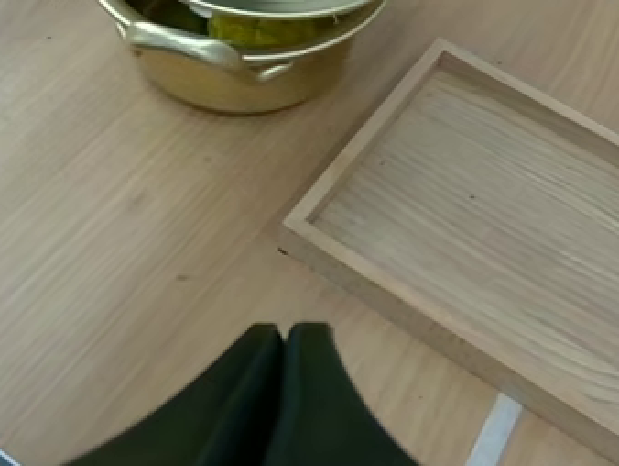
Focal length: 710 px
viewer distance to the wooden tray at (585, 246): 14.5 inches.
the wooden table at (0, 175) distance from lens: 14.7 inches.
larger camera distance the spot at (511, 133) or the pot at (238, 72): The spot at (511, 133).
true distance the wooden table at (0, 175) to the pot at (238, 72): 5.4 inches.
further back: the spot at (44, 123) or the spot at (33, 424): The spot at (44, 123).
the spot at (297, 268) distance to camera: 14.2 inches.
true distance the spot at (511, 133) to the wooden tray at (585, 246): 3.1 inches.
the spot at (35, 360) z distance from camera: 12.9 inches.
